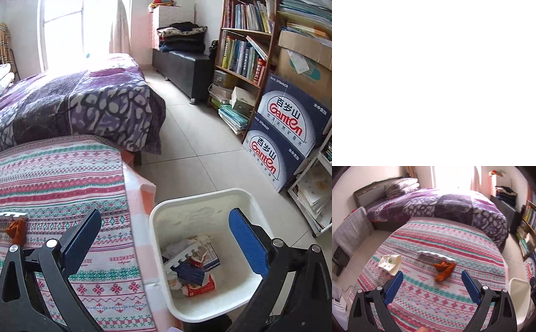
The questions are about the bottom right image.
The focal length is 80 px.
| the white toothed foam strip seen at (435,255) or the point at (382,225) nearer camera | The white toothed foam strip seen at (435,255) |
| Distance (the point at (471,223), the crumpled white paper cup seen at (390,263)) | 48.8 cm |
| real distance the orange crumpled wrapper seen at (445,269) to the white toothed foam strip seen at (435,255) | 5.8 cm |
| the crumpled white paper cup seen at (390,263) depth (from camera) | 25.4 cm |
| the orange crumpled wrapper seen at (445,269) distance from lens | 24.1 cm |
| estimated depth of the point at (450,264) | 24.4 cm |
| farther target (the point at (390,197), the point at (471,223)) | The point at (390,197) |
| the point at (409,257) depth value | 30.0 cm |
